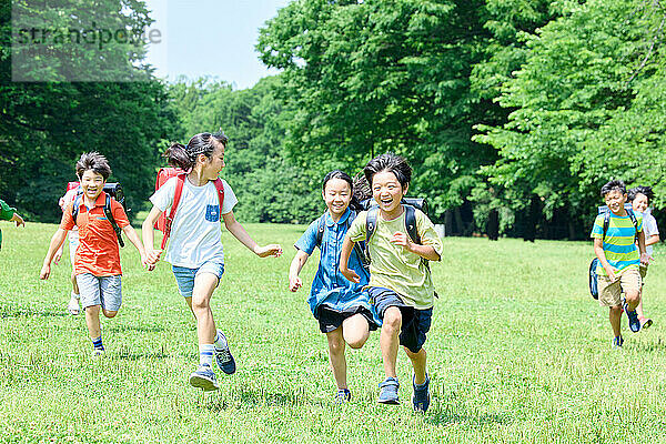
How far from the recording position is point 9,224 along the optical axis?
35.3m

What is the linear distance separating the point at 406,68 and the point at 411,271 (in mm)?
34349

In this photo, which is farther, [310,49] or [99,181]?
[310,49]

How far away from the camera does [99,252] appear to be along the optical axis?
860 centimetres

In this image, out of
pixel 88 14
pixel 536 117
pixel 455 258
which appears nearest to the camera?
pixel 455 258

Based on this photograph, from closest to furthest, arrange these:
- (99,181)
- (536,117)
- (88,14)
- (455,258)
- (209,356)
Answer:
(209,356), (99,181), (455,258), (536,117), (88,14)

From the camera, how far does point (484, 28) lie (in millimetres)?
37812

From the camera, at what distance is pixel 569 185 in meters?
38.0

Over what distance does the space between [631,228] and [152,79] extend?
44.0 meters

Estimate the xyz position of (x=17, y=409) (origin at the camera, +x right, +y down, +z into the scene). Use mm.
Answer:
(-2411, 1428, 5918)

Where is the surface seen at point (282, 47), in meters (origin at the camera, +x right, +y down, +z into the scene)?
(-3.00, -10.40, 46.12)

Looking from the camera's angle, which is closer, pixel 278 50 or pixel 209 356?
pixel 209 356

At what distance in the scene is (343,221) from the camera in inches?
255

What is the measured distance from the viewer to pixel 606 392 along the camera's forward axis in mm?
7293

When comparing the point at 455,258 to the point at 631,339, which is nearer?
the point at 631,339

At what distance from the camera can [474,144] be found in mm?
39719

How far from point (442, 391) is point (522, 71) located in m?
28.8

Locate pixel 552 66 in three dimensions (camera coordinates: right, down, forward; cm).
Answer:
(949, -675, 3356)

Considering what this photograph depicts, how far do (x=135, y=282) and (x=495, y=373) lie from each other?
10.8 m

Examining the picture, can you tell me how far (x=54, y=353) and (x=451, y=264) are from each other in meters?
17.4

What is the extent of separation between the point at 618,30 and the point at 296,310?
24.4m

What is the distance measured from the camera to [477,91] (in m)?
37.5

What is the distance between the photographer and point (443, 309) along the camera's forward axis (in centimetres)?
1409
